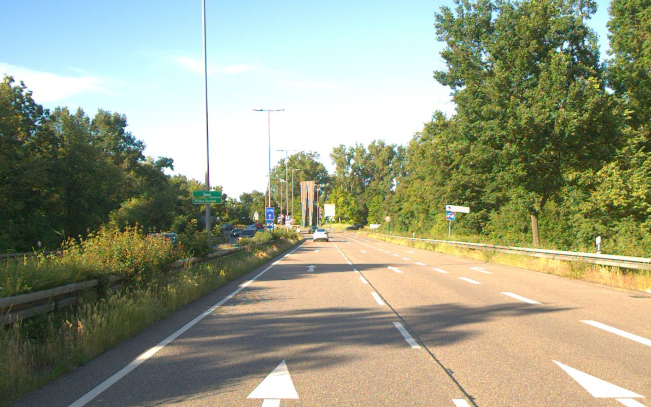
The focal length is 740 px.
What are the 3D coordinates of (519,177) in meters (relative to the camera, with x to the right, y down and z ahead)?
(8.80, -1.11, 33.55)

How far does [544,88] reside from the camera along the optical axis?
100 ft

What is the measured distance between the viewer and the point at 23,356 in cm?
744

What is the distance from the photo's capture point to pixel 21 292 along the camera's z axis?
9.01 meters

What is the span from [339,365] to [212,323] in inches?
162

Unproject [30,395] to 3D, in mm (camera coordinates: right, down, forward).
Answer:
(-2726, 1691, 6875)

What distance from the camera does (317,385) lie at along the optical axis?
7328mm

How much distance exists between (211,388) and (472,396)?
2.48 m

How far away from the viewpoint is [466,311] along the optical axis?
14082mm

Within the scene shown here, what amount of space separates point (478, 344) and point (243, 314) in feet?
16.0

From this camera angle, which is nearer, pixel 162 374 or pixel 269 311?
pixel 162 374

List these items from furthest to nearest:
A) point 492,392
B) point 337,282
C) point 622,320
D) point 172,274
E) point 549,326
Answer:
1. point 337,282
2. point 172,274
3. point 622,320
4. point 549,326
5. point 492,392

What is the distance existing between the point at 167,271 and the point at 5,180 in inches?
1384

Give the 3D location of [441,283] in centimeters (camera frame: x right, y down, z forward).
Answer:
(336, 221, 2146)

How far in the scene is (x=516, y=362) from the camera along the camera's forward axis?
342 inches

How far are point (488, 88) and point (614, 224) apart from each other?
7.76 metres

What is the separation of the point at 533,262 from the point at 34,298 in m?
22.7

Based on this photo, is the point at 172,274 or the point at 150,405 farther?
the point at 172,274

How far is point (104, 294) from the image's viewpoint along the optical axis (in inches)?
473

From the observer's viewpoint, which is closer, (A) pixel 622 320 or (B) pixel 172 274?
(A) pixel 622 320

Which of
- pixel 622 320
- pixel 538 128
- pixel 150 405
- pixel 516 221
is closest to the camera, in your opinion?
pixel 150 405

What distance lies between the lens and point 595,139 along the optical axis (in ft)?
105

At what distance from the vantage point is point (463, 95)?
3695 centimetres
